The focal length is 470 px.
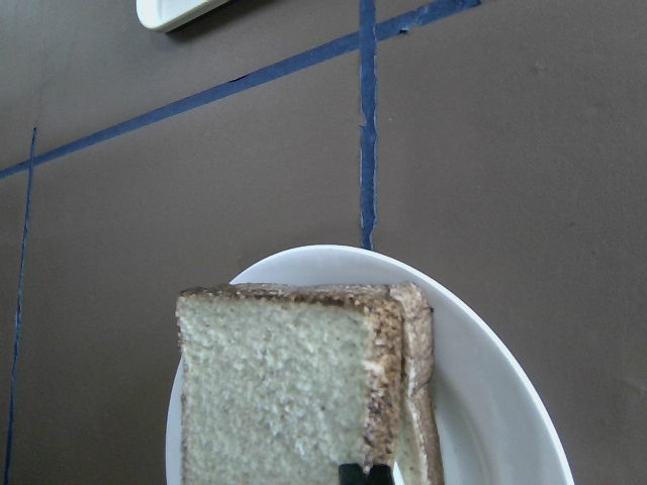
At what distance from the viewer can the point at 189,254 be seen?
12.60 inches

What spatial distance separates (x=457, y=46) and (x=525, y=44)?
3.1 centimetres

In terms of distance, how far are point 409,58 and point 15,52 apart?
559 millimetres

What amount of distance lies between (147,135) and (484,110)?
26.7cm

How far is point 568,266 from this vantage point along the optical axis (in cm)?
18.0

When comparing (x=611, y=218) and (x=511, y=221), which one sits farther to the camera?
(x=511, y=221)

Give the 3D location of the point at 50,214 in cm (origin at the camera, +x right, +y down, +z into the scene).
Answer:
(-26.9, -2.6, 45.7)

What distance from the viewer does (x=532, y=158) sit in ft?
0.63

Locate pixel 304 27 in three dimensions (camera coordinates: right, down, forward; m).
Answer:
(-0.012, -0.127, 0.279)

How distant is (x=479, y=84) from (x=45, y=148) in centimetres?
45.0

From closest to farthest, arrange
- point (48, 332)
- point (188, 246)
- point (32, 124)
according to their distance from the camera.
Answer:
point (188, 246) → point (48, 332) → point (32, 124)

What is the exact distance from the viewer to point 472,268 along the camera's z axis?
20.2 centimetres

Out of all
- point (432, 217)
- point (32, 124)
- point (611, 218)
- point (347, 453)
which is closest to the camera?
point (347, 453)

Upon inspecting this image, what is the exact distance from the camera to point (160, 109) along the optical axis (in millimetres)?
361

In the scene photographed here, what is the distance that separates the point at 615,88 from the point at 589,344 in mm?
97

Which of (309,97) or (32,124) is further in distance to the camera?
(32,124)

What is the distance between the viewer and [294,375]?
167mm

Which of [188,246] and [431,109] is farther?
[188,246]

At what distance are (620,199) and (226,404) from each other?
0.553ft

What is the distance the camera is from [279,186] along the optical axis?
276 millimetres

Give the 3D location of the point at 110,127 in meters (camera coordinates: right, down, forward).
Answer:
(-0.185, -0.098, 0.405)

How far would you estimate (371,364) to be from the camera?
15.2 centimetres

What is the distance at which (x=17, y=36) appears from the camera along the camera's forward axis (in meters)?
0.57
